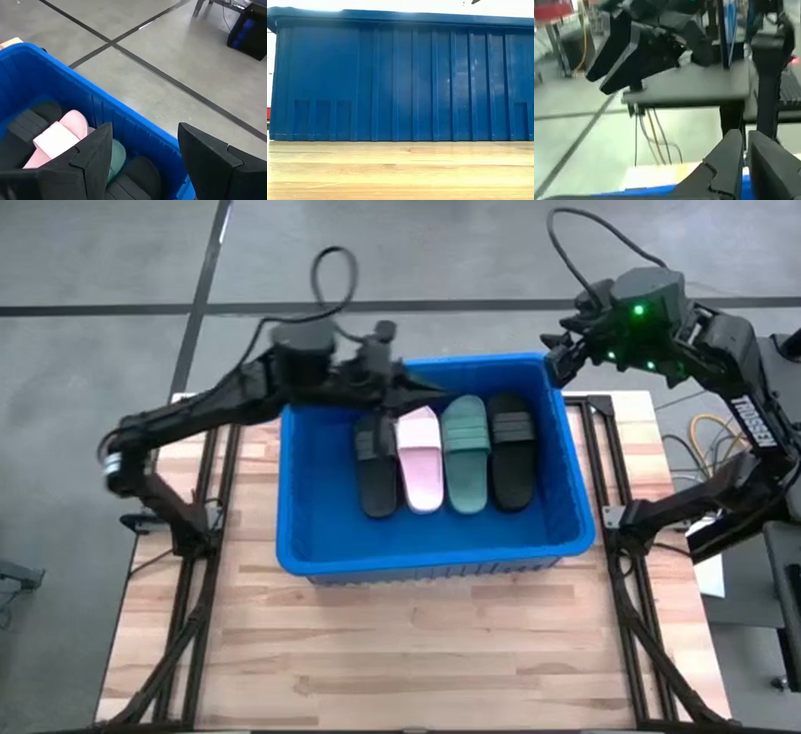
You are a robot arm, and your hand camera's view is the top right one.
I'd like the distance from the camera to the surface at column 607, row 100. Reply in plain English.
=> Estimated at 3494 millimeters.
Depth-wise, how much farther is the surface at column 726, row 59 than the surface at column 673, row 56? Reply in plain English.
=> 726 millimeters more distance.
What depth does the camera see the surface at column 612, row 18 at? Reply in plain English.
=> Around 324 millimeters.
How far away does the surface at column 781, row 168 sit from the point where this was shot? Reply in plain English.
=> The depth is 67 millimeters.
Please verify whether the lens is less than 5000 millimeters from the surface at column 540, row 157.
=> yes
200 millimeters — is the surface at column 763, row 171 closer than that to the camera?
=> yes
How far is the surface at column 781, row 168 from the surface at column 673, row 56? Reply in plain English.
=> Approximately 230 millimeters.
